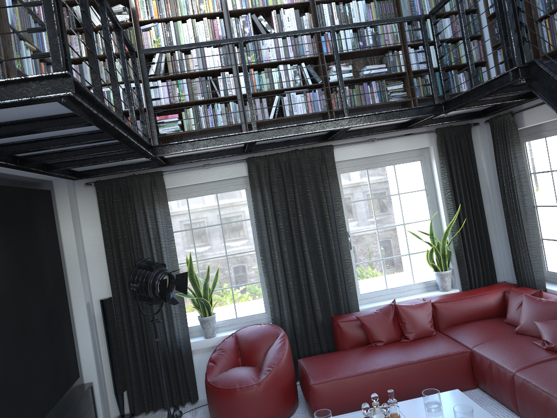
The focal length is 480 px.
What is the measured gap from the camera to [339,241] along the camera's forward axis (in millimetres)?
5055

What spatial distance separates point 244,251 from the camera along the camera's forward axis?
521 cm

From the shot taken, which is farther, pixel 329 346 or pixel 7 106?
pixel 329 346

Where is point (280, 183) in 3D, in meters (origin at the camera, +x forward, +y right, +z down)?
(5.06, 0.03, -0.06)

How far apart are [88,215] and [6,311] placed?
171cm

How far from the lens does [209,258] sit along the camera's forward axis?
5.15 m

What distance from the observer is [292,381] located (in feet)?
14.1

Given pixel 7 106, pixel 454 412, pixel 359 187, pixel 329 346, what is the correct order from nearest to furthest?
pixel 7 106 → pixel 454 412 → pixel 329 346 → pixel 359 187

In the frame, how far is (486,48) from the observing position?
5.17 meters

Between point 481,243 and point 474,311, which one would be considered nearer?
point 474,311

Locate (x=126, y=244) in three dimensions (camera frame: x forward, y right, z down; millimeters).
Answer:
(4863, -1534, 549)

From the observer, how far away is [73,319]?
4.56 metres

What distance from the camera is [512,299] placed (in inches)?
180

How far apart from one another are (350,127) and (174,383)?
3050mm

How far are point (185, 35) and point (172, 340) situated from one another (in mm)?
3055

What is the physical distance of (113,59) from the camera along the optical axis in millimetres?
3014

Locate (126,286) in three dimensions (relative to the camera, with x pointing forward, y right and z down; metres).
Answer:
(4.79, -1.51, 0.96)

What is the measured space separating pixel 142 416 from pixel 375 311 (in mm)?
2533

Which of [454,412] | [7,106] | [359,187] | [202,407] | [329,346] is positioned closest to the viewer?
[7,106]

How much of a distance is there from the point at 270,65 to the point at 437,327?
3.18 metres

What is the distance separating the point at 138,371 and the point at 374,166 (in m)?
3.26

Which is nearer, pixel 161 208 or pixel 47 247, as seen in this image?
pixel 47 247

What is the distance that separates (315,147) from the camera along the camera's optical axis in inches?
201
